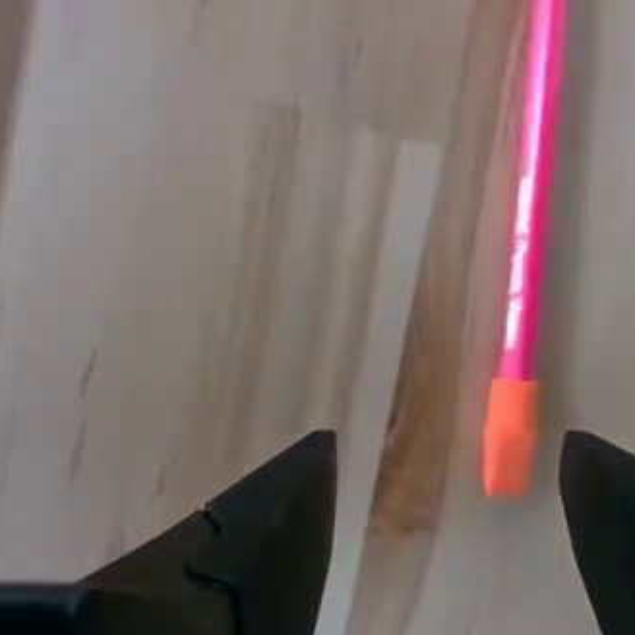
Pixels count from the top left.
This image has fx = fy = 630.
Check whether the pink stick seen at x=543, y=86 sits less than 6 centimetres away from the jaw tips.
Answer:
No.
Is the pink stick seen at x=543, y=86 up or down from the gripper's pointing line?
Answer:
Up.
